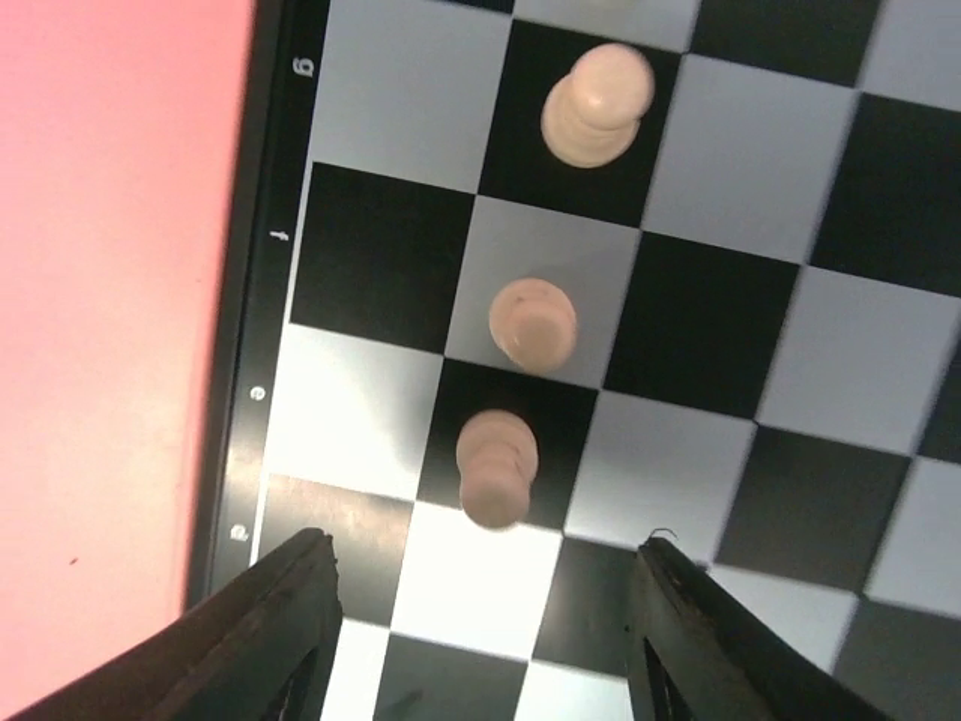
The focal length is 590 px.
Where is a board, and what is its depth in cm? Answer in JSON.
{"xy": [756, 397], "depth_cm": 11.5}
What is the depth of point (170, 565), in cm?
14.3
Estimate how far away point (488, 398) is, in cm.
11.8
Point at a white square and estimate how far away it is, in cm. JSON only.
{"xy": [475, 585], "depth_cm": 12.6}
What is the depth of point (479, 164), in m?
0.109
